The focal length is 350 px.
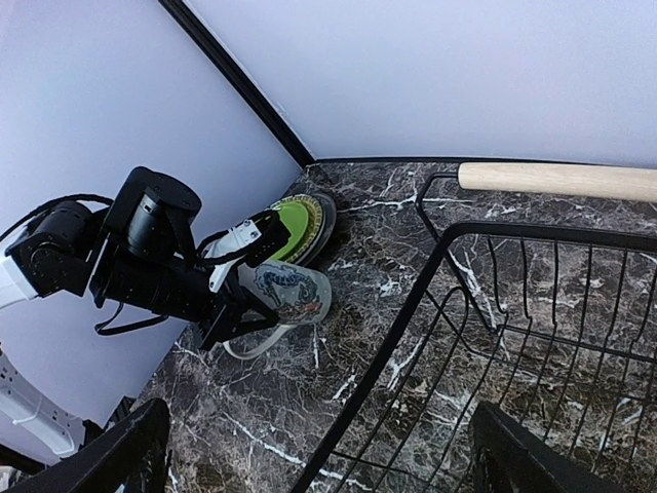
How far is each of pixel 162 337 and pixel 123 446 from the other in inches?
28.68

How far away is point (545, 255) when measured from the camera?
34.7cm

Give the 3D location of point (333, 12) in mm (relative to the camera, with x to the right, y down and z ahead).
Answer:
(21, -353, 451)

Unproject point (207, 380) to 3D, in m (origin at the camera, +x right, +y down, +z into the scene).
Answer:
(-0.188, 0.225, 0.548)

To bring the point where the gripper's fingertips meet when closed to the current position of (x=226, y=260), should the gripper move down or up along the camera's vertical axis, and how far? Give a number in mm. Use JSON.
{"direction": "up", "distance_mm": 39}

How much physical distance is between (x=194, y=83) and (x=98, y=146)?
0.810ft

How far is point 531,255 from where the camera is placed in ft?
1.182

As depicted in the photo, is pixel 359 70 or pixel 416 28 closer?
pixel 416 28

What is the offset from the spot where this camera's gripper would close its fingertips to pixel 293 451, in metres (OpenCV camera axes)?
(-0.032, 0.195, 0.284)

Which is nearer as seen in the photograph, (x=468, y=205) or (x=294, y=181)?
(x=468, y=205)

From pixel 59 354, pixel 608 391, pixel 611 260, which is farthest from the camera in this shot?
pixel 59 354

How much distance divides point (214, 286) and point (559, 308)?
0.353 meters

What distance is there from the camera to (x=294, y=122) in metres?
0.782

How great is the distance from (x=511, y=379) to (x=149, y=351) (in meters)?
0.705

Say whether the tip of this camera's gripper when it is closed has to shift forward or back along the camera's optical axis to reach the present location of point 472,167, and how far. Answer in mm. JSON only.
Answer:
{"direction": "forward", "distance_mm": 119}

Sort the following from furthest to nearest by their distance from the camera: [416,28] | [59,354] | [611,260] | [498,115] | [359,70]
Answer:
[59,354], [359,70], [498,115], [416,28], [611,260]

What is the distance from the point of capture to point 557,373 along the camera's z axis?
0.267 m

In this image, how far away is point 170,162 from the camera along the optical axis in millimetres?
675

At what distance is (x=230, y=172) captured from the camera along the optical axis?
2.511 ft

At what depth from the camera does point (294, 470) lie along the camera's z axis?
35.9cm

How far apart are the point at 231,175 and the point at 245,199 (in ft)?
0.224

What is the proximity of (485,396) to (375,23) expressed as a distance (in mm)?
492

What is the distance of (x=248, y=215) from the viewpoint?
81.4cm

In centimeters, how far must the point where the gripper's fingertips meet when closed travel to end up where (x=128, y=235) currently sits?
24.3

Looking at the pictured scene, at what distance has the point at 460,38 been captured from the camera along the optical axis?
1.228 ft

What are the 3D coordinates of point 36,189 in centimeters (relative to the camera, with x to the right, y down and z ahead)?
(-52.8, -10.8, 50.5)
